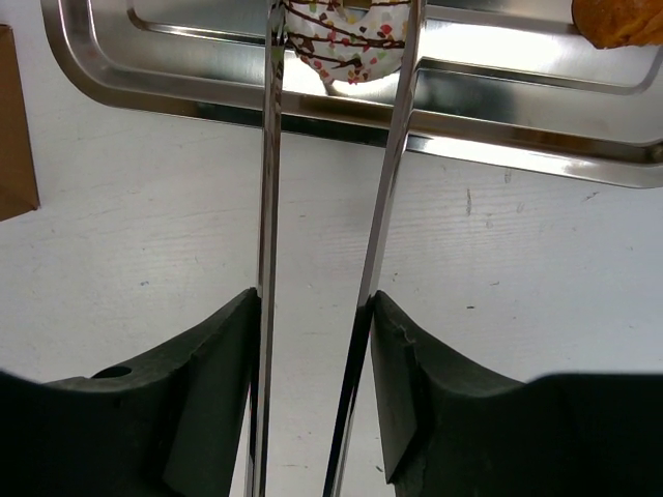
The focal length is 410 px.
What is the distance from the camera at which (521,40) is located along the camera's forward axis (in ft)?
0.63

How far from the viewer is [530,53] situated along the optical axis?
0.19 m

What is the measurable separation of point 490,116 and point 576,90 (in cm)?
4.1

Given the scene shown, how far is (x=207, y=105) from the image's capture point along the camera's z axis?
0.22m

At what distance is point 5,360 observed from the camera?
346 mm

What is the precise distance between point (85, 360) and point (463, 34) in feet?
1.17

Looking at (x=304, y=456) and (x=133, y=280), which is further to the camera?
(x=304, y=456)

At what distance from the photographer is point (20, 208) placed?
261 millimetres

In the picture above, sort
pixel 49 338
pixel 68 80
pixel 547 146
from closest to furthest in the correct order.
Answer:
pixel 547 146 < pixel 68 80 < pixel 49 338

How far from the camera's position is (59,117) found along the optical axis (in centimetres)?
24.6

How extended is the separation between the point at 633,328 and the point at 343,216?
19.1 cm

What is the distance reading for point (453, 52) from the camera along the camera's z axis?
199 mm

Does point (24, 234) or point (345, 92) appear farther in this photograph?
point (24, 234)

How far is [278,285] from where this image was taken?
272 mm

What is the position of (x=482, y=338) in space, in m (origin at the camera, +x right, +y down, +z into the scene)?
(0.099, 0.055, 0.265)

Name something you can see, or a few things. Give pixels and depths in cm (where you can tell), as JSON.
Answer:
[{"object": "silver tray", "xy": [497, 114], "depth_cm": 20.7}, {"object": "golden-brown bun", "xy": [616, 21], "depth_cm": 17.2}, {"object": "pale speckled round", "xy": [347, 48]}]

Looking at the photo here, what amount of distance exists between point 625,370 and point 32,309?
430mm

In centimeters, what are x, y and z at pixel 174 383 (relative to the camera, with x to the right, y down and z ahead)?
(-2.7, 2.2, 7.0)
